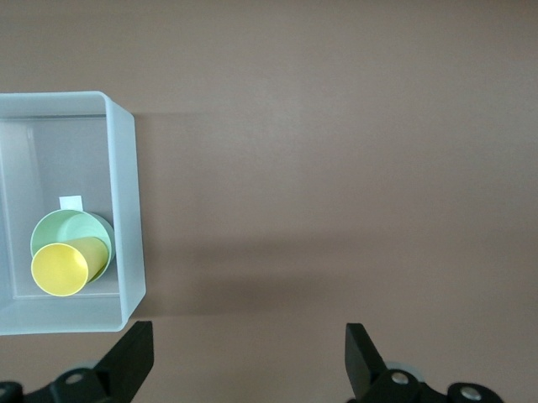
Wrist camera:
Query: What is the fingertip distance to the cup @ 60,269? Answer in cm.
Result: 40.7 centimeters
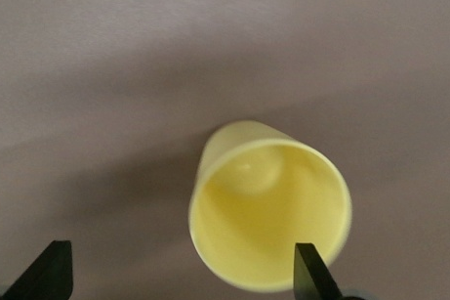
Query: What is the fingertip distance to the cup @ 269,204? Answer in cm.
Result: 9.7 centimeters
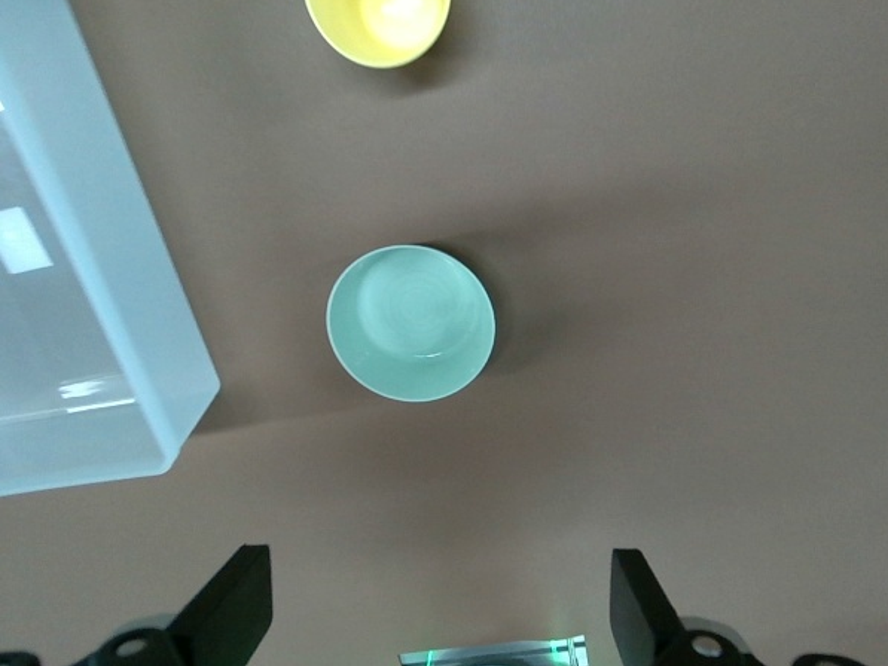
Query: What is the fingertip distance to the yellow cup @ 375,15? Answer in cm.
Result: 34.3 centimeters
